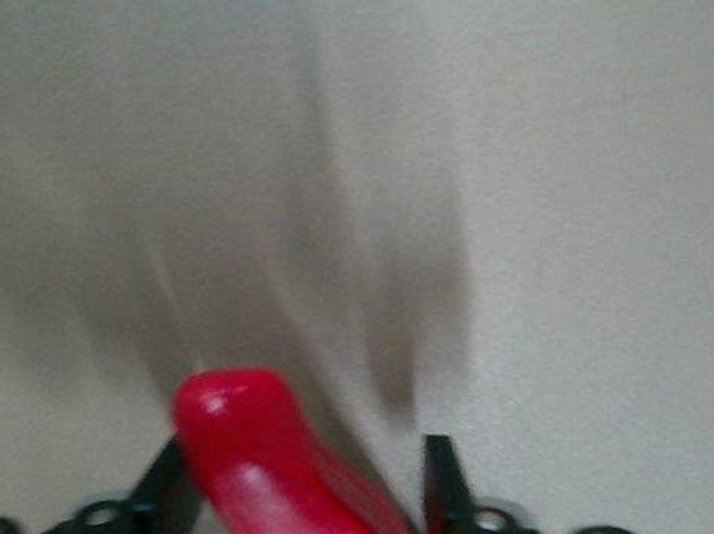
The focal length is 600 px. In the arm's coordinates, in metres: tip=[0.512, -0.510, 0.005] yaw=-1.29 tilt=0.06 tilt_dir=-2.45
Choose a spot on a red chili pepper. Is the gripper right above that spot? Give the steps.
Red chili pepper: at (288, 503)
Where the gripper would land: (311, 490)
Error right in the picture ≈ -0.004 m
Error up in the picture ≈ 0.015 m, after correcting for the viewing angle (in raw pixels, the point is below the landing spot)
Picture right, in the arm's axes = (cos(yaw), sin(yaw)) = (cos(-1.29), sin(-1.29)) = (0.277, -0.961)
Picture up, in the arm's axes = (-sin(yaw), cos(yaw)) = (0.961, 0.277)
Move = error right × picture right + error up × picture up = -0.004 × (0.277, -0.961) + 0.015 × (0.961, 0.277) = (0.013, 0.008) m
New position = tip + move = (0.512, -0.510) + (0.013, 0.008) = (0.525, -0.502) m
Length of the move = √(0.013² + 0.008²) = 0.015 m
Lined up (within 0.02 m)? 0.015 < 0.02, so yes
